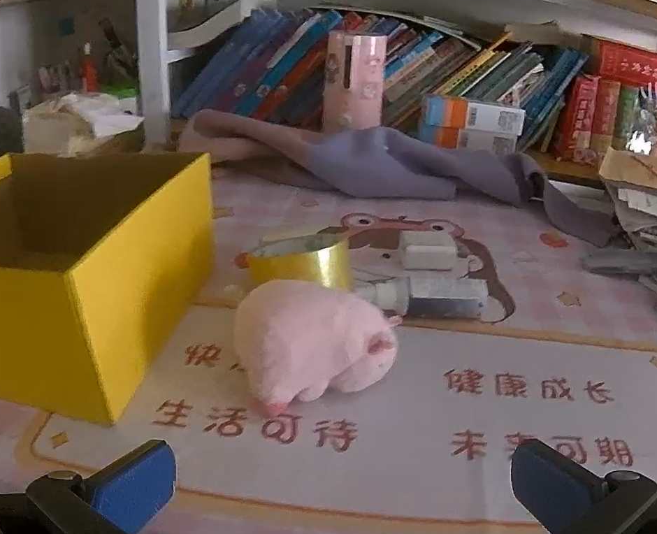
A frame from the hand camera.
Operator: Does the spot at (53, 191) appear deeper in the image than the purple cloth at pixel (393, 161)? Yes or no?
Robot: no
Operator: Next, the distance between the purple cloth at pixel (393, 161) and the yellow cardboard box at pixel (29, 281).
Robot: around 48.3 cm
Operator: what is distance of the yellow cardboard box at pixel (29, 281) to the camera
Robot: around 26.5 cm
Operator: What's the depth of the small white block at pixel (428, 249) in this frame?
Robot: around 50.0 cm
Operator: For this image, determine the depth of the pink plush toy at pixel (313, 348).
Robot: around 31.7 cm
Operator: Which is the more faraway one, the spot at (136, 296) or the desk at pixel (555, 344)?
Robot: the desk at pixel (555, 344)
